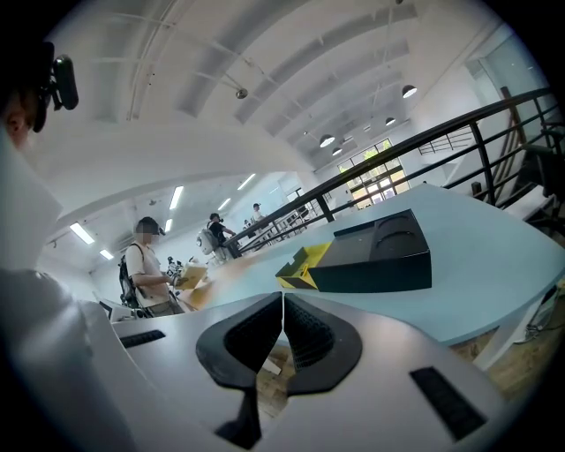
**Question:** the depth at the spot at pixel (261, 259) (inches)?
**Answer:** That's 38.8in.

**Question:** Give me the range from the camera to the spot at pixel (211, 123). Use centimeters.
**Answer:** 223.1cm from the camera.

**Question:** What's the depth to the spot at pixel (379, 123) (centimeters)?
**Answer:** Roughly 371.0cm from the viewpoint.

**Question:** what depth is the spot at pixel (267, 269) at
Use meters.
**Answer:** Somewhere near 0.725m.

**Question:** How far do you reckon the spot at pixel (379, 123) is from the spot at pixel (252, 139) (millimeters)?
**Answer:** Close to 4836mm.

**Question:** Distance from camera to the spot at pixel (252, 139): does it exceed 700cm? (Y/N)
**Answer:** N.

